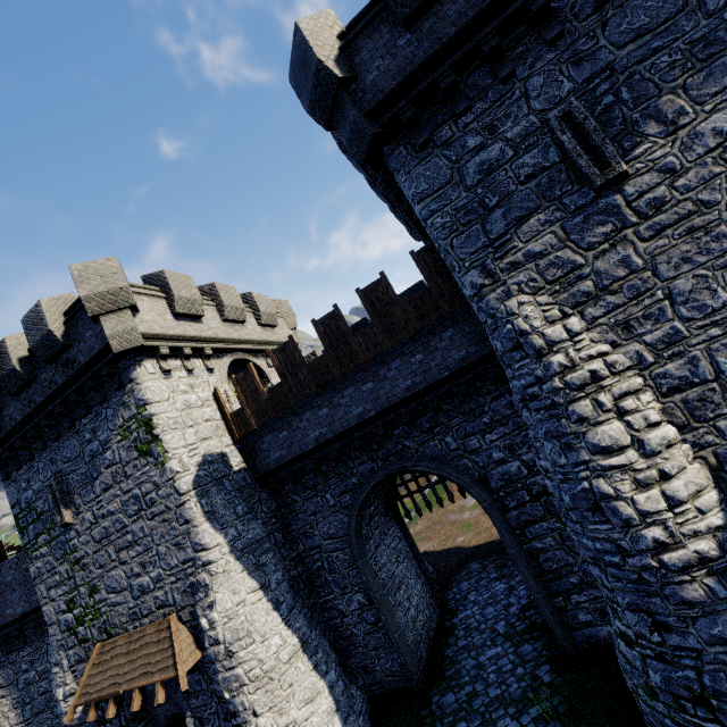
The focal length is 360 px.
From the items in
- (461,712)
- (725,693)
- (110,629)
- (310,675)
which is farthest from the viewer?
(110,629)

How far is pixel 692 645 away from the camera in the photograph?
19.8 ft

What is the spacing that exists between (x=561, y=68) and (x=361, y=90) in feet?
13.6

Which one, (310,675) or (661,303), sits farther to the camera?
(310,675)

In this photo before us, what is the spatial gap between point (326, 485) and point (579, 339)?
9.55m

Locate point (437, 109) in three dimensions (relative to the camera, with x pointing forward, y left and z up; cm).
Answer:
(815, -167, 569)

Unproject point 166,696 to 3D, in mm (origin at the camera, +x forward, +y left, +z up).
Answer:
(12297, 6667, -11279)

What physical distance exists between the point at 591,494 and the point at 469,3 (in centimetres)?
999

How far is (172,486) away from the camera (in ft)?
37.7

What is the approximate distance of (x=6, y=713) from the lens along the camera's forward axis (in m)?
16.6

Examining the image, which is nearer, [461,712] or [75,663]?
[461,712]

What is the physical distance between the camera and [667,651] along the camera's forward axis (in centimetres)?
634

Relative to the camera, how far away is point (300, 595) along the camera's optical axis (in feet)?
42.0

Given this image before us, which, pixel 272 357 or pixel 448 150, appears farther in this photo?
pixel 272 357

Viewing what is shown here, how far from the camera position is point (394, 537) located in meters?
15.3

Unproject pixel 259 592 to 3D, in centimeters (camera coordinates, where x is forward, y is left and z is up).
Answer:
(1113, 318, -701)

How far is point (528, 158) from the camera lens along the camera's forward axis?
7477mm

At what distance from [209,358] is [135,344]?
3.17m

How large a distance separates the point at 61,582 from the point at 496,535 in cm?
1953

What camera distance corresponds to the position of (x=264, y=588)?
1133 cm

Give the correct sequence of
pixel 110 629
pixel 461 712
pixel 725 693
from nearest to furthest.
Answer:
pixel 725 693
pixel 461 712
pixel 110 629

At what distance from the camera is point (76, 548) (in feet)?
43.9

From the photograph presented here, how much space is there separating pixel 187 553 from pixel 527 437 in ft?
35.8
